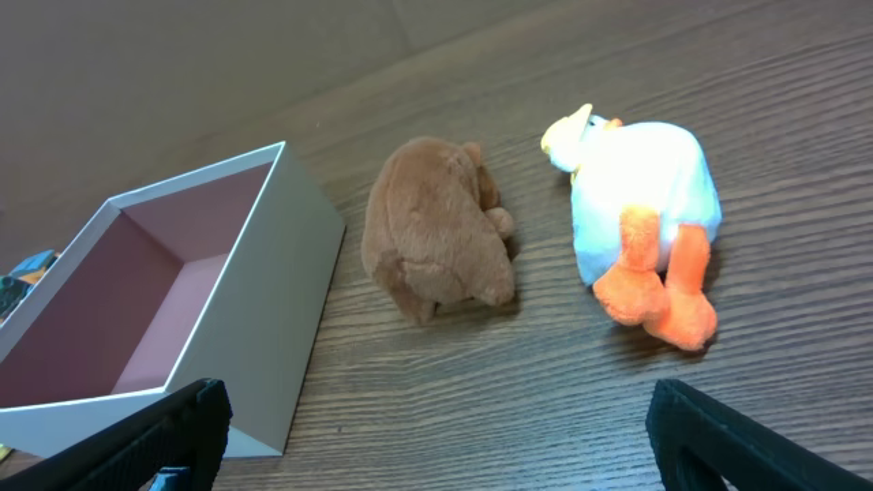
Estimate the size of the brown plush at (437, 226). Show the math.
Actual size ≈ 9.6 cm
Endpoints: (437, 139), (437, 303)
Apparent size = 303 − 139 = 164 px
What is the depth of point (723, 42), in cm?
36.0
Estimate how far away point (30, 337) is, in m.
0.298
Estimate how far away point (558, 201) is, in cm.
31.2
